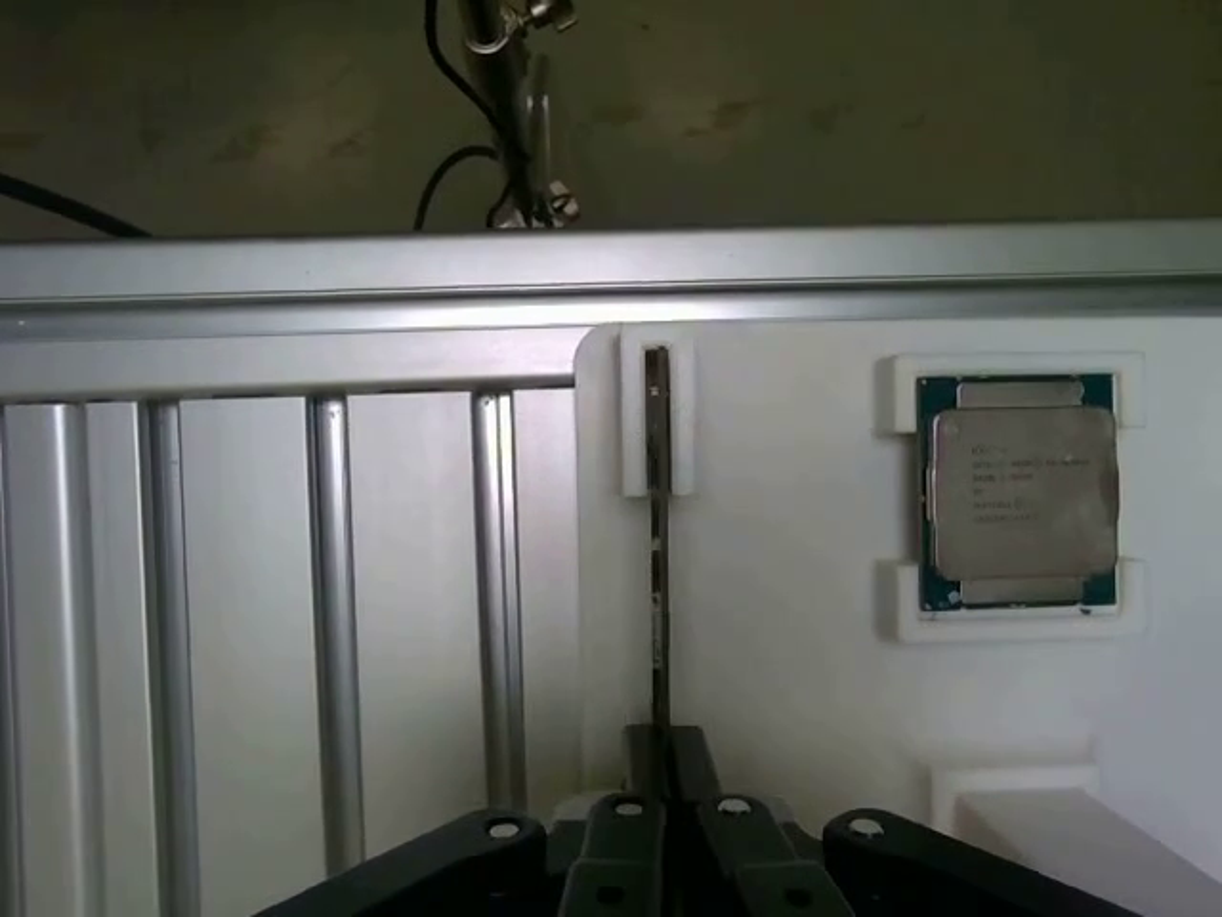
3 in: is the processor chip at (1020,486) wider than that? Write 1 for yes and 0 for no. 0
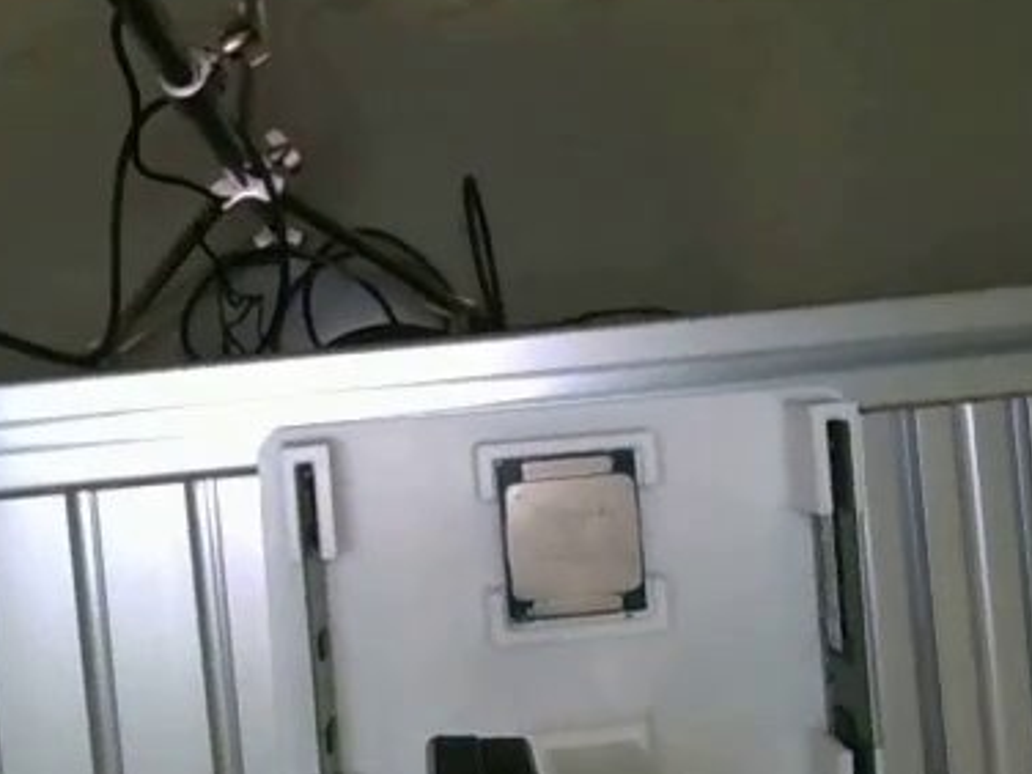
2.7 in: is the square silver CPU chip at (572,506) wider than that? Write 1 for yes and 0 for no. 0
